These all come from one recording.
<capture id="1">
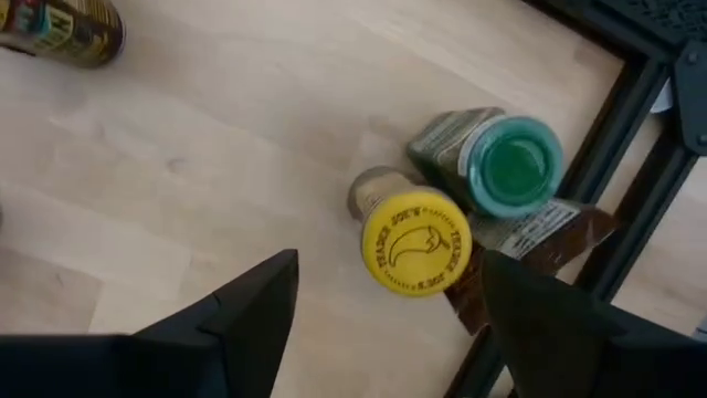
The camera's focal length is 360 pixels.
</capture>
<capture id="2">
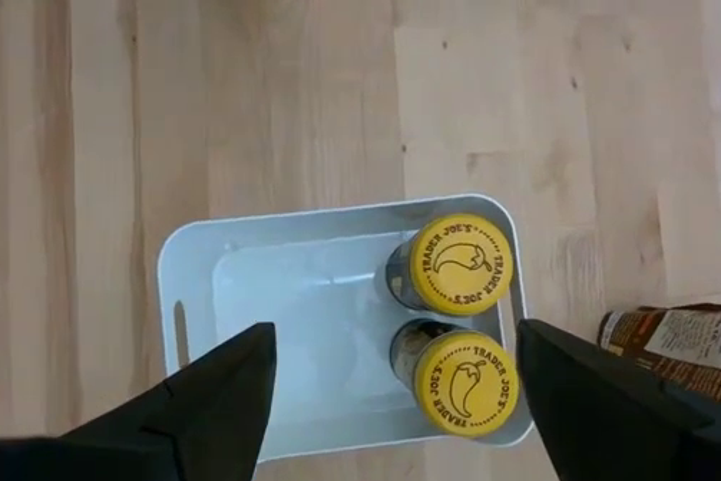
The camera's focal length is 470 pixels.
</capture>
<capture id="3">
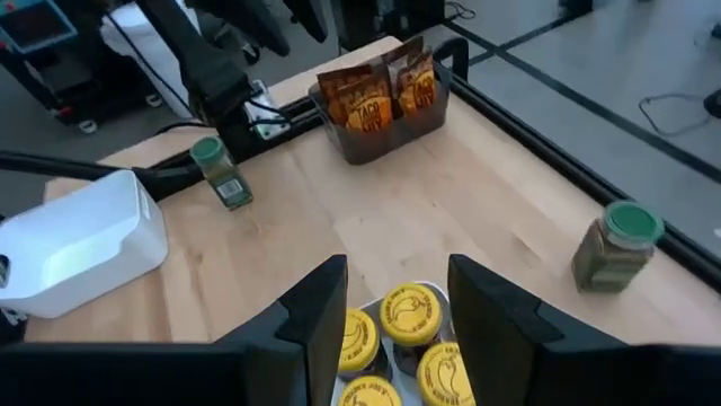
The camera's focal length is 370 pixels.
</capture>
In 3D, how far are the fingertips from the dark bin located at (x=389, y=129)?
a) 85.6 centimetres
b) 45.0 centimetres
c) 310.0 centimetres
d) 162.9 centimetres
b) 45.0 centimetres
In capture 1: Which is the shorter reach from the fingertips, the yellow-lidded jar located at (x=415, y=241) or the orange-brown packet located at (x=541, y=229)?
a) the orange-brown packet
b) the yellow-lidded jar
b) the yellow-lidded jar
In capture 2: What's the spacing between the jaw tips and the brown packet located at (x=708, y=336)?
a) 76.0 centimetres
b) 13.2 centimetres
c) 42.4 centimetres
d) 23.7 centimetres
d) 23.7 centimetres
